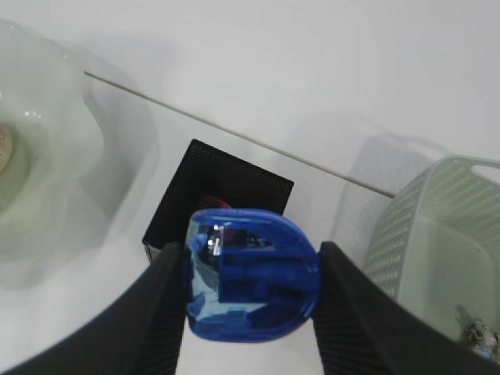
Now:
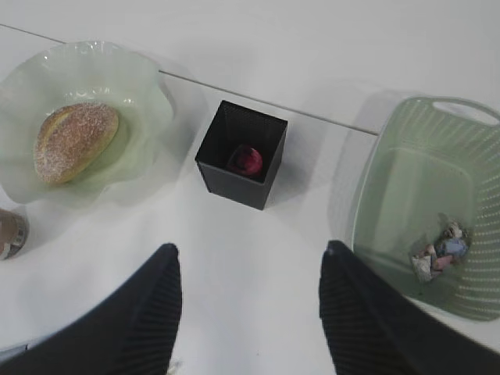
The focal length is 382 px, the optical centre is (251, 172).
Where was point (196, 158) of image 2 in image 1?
[144, 240]
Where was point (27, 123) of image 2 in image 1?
out of view
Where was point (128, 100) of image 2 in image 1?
[32, 113]
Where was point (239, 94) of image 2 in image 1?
[202, 121]
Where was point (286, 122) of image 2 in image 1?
[292, 183]
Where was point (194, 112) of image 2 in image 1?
[136, 141]
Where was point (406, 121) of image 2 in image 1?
[428, 183]
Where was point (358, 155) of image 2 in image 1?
[357, 218]
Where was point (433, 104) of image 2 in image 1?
[473, 167]
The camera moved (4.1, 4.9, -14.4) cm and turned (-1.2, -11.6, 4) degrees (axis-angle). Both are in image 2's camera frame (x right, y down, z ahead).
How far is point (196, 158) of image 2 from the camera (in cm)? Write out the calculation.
In image 1: (144, 240)
Lens distortion: small
With the camera's turn undone = (144, 240) rotated by (1.2, 11.6, -4) degrees = (229, 234)
Parallax in y = 234 − 158 = 76 px
Pixels from centre = 234 − 172 = 62 px
Depth = (focal length × move down − pixels from centre × move ahead) ÷ parallax = (382 × 4.9 − 62 × (-14.4)) ÷ 76 = (1871.8 − (-892.8)) ÷ 76 = 2764.6 ÷ 76 = 36.4 cm
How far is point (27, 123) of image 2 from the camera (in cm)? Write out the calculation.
In image 1: out of view, so can't triangulate
Depth by eye ≈ 48.7 cm
